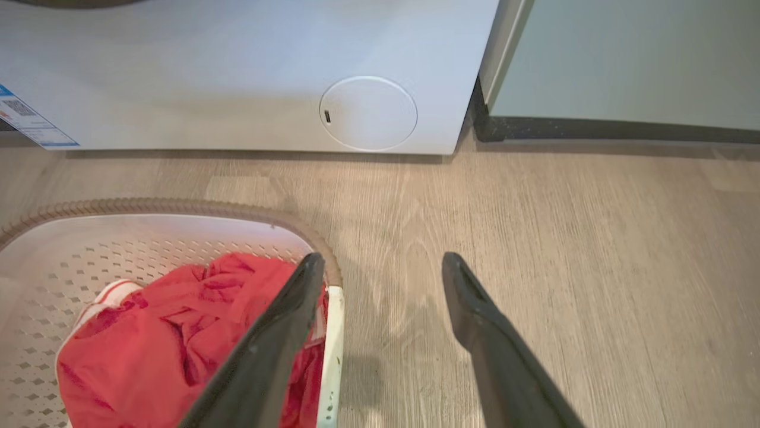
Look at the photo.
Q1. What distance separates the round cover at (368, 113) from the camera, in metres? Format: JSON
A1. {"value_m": 0.325}

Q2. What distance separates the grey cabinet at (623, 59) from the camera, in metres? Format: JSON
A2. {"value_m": 0.267}

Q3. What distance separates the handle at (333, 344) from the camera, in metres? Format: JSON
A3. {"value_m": 0.168}

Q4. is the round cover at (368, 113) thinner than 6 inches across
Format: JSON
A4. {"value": true}

